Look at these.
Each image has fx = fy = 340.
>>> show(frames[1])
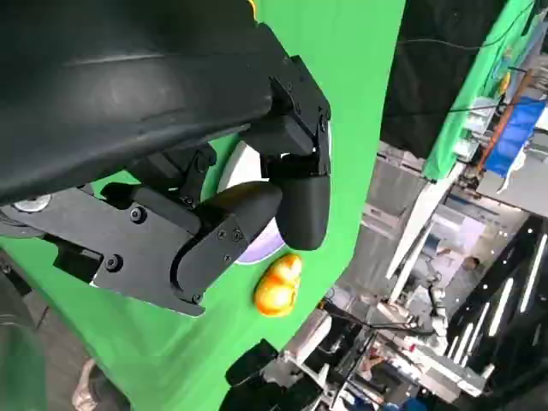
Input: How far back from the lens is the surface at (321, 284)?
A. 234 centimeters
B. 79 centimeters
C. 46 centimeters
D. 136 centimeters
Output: B
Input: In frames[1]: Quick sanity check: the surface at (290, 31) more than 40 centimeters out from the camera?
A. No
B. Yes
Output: A
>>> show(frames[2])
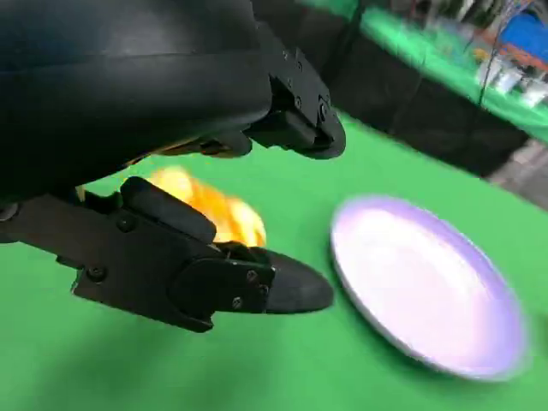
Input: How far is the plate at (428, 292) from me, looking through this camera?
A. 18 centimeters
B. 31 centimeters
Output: B
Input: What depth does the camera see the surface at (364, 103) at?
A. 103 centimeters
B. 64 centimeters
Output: A
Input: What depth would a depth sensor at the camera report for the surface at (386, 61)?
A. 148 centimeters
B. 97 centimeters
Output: B
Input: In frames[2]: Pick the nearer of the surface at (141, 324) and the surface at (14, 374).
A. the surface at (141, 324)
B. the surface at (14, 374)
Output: B
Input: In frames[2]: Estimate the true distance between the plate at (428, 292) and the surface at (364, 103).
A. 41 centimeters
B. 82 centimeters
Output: B
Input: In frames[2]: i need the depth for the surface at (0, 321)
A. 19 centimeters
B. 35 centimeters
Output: A
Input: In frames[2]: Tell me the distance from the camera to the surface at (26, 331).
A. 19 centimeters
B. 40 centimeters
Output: A
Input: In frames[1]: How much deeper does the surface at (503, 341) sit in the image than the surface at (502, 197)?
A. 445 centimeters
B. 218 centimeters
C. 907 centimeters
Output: B
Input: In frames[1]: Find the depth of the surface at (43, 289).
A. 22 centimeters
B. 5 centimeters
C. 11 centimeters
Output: A
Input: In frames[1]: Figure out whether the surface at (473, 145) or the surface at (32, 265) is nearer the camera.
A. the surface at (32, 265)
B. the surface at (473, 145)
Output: A
